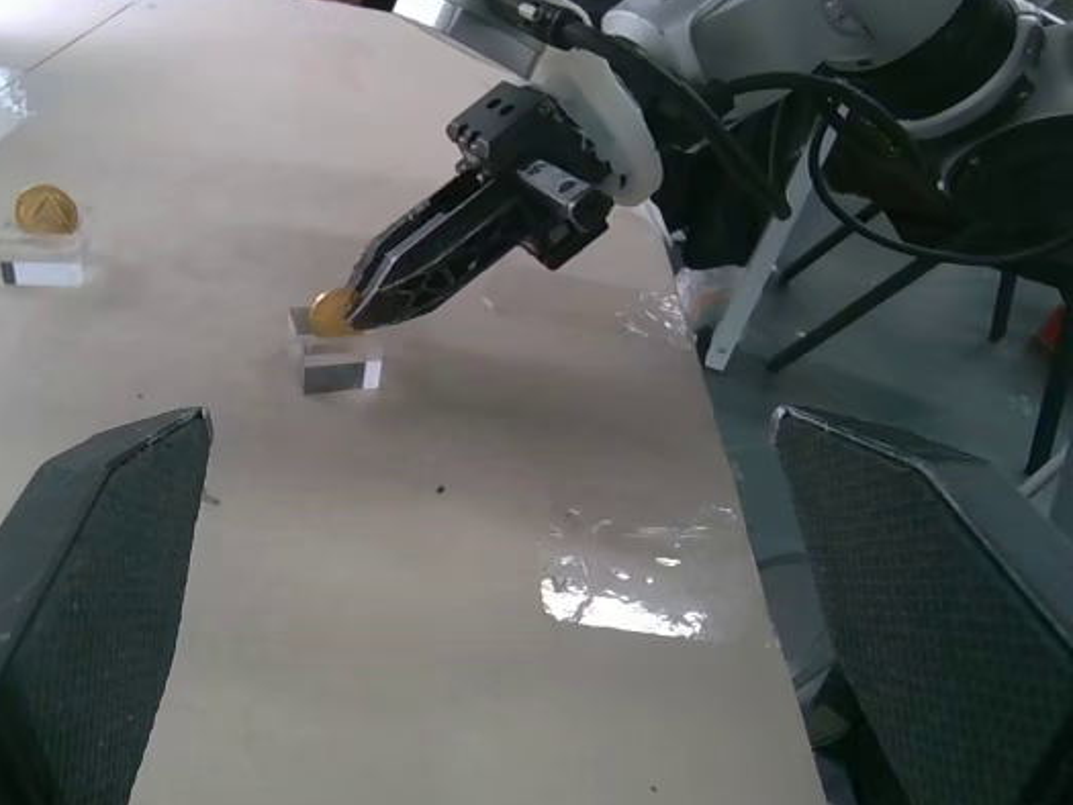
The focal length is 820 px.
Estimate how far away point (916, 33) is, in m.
0.268
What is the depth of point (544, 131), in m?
0.254
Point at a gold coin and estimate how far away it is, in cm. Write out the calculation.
Pixel: (43, 207)
Edge pixels: (15, 209), (76, 209)
Apparent span = 76 - 15 = 61 px
Physical span ~ 2.2 cm
Distance = focal length * physical span / apparent span = 820 * 2.2 / 61 = 29.6 cm
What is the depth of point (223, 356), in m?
0.291
